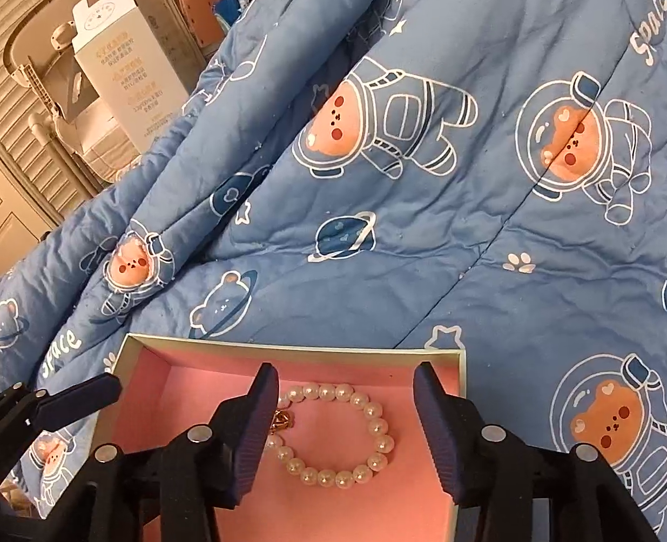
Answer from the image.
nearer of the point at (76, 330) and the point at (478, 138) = point at (478, 138)
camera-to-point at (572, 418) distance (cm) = 12.3
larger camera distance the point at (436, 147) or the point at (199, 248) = point at (199, 248)
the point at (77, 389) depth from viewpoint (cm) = 12.6
